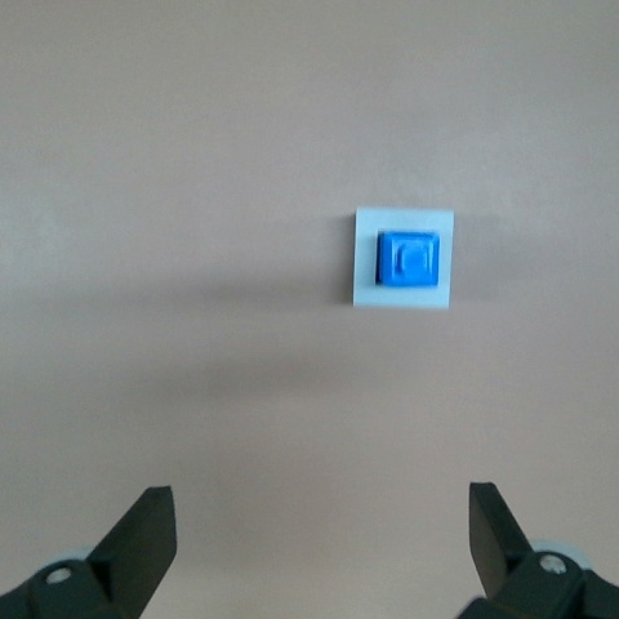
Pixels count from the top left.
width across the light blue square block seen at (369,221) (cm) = 9.1
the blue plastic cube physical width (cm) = 5.2
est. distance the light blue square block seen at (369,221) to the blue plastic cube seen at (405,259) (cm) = 6.3
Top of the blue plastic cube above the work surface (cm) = 12.3
